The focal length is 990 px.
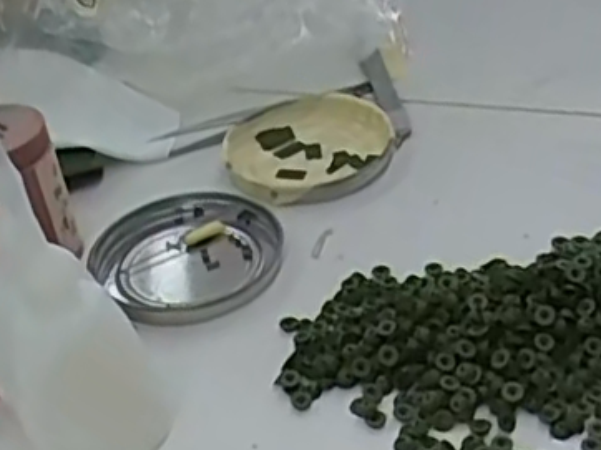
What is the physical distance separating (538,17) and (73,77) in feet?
2.905

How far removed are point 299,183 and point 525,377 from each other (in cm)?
16.3

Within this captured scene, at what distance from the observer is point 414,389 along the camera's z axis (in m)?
0.335

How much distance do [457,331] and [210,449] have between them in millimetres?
94

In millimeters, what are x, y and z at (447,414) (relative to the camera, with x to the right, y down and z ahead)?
(49, 63, 325)

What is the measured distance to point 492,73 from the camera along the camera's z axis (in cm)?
139.5

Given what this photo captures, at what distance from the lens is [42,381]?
11.92 inches

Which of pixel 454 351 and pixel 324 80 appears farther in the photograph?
pixel 324 80

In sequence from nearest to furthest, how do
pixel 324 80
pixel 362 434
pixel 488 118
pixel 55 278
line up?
pixel 55 278
pixel 362 434
pixel 488 118
pixel 324 80

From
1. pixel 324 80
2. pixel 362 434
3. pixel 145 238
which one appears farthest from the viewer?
pixel 324 80

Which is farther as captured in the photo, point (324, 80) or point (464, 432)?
point (324, 80)

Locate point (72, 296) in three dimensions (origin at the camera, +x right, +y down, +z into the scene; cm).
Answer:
(-6.9, 2.2, 30.2)

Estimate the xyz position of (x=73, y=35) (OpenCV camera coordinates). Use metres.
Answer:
(-0.112, -0.094, 0.501)

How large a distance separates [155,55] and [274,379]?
0.228m

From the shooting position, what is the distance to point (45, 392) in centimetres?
30.5

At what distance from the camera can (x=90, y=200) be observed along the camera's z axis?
472mm

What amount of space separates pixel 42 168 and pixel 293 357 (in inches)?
5.11

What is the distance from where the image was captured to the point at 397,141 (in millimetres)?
472

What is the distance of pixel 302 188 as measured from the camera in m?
0.443

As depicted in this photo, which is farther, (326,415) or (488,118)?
(488,118)

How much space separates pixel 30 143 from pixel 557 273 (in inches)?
8.25

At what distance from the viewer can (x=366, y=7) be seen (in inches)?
22.24

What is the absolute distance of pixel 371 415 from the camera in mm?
332
